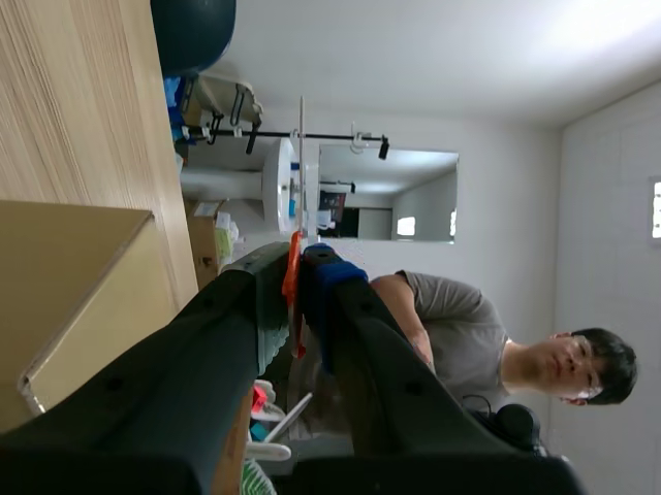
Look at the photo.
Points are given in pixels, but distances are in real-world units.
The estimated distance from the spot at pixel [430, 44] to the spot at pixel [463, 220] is 3.8 feet.
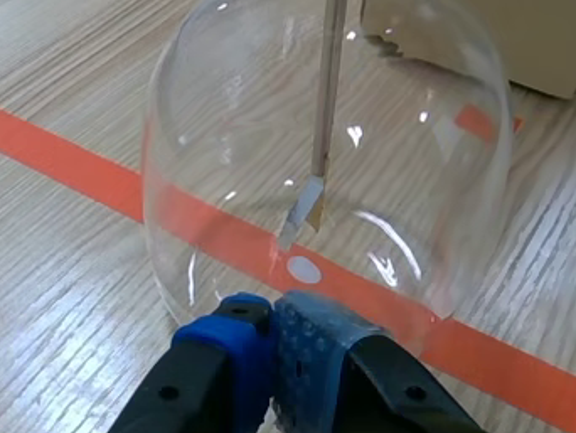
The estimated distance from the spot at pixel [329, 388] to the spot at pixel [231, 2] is 0.3 feet.
